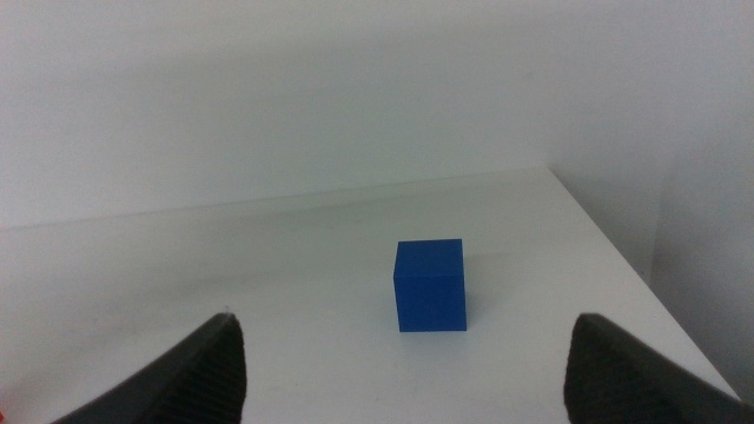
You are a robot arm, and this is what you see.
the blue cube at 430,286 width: 4.8 cm
